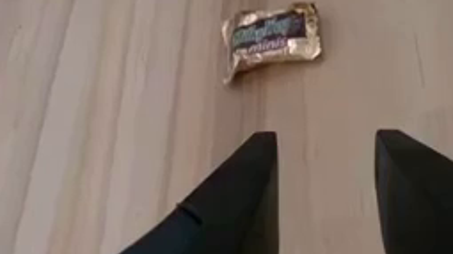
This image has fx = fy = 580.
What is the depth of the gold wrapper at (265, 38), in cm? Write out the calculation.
Actual size ~ 4.3 cm
Edges: (228, 48), (318, 24)
Size in the image = sqrt((318 - 228)**2 + (48 - 24)**2) = 93 px
Distance = focal length * actual size / size in the image = 580 * 4.3 / 93 = 26.8 cm
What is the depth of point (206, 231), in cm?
6.7
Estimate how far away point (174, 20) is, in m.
0.317
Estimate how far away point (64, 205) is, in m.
0.283
